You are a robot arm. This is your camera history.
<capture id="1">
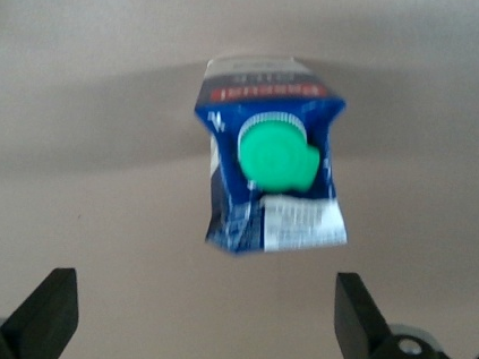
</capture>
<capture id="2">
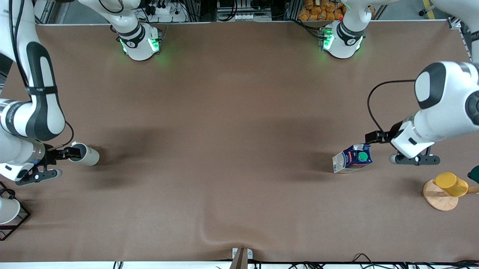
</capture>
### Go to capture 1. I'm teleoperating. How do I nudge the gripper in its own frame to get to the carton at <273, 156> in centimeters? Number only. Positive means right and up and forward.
(+2.8, +4.6, +4.5)

